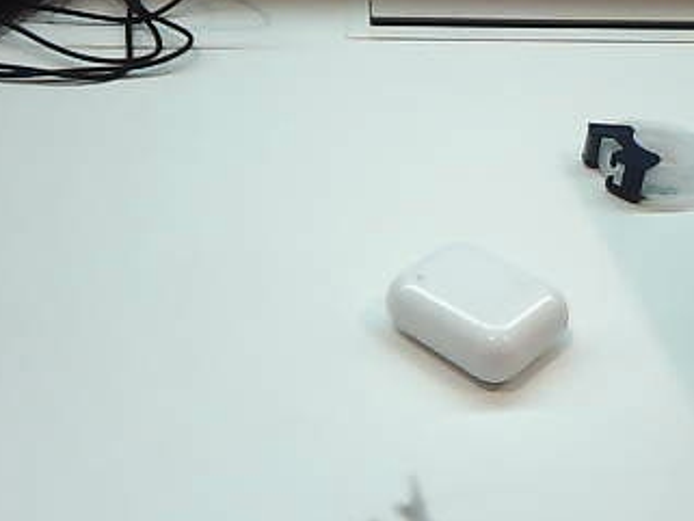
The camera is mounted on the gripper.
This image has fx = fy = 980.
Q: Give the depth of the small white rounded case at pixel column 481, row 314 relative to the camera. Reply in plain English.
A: In this image, the depth of the small white rounded case at pixel column 481, row 314 is roughly 30.9 cm.
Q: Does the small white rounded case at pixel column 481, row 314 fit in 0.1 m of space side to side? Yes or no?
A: yes
